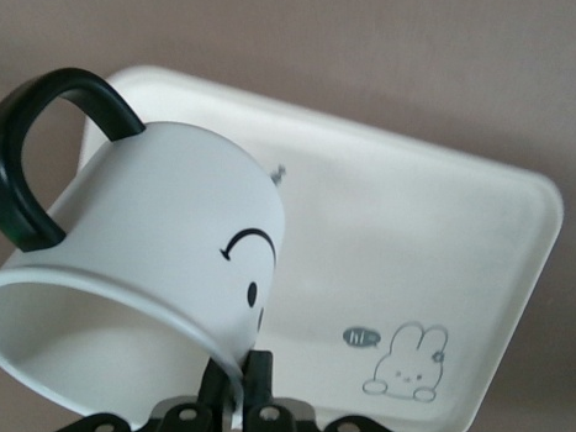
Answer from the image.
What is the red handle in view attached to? The handle is black or very dark green, not red, and it's attached to a white mug.
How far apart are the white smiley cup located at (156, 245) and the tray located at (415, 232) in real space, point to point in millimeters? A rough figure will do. 226 millimetres
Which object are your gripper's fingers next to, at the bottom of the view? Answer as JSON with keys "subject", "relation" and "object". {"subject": "gripper fingers", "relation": "next to", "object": "rim of the white mug"}
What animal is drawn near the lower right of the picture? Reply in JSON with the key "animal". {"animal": "bunny"}
